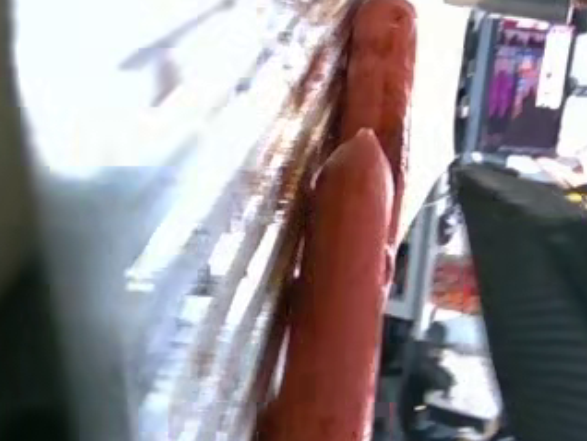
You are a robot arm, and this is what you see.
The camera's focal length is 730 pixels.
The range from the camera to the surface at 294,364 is 0.129 m.
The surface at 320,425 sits 0.125 m from the camera.
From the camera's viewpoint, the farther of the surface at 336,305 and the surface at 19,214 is the surface at 336,305.
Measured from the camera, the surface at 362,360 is 0.129 m away.
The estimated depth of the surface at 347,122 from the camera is 0.169 m.
